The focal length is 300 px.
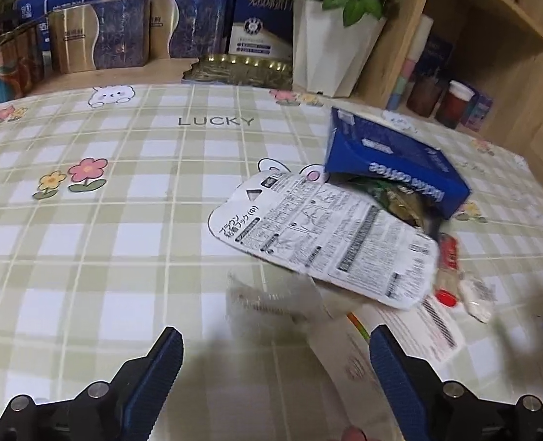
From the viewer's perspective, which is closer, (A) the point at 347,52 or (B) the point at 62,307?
(B) the point at 62,307

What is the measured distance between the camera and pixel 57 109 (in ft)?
1.090

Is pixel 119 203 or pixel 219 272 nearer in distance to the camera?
pixel 219 272

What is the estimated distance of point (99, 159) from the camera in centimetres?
26.5

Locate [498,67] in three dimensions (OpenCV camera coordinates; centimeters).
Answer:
(63.4, -45.6, 59.0)

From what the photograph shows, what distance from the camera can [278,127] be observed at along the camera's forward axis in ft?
1.187

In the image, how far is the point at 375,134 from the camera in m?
0.302

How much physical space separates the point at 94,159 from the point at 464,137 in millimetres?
666

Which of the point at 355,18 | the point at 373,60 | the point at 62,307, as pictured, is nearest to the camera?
the point at 62,307

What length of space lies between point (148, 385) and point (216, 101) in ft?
1.252

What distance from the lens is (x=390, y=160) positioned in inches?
9.76

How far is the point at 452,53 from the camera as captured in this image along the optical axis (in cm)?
75.1

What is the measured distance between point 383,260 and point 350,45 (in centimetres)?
44.1

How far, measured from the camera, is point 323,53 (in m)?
0.480

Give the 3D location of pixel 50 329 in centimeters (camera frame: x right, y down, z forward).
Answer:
(-14.1, 6.5, 14.4)

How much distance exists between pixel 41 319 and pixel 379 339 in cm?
19.7

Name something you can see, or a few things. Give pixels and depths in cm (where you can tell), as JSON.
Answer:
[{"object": "clear wrapper", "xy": [272, 305]}, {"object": "table", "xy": [32, 226], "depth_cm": 19.4}]

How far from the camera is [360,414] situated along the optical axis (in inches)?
5.65
